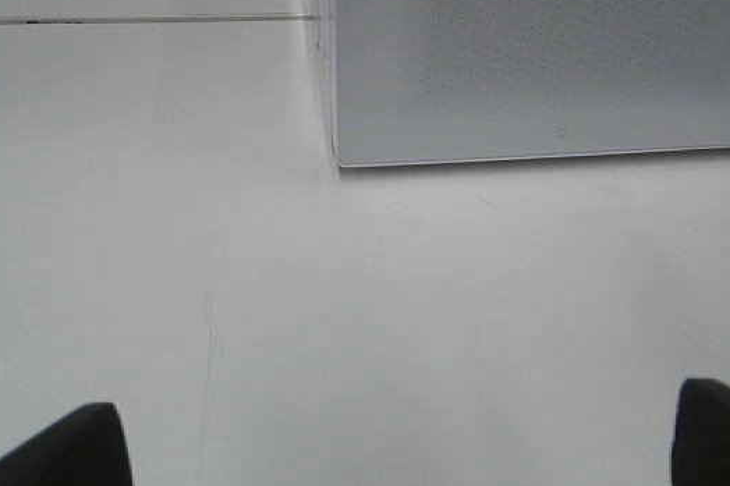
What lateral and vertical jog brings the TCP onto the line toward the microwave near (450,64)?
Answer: Getting the TCP in line with the microwave takes 1.4 inches to the right and 1.5 inches up.
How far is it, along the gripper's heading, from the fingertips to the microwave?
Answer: Along where the gripper points, the separation between its tips and the microwave is 15.3 inches.
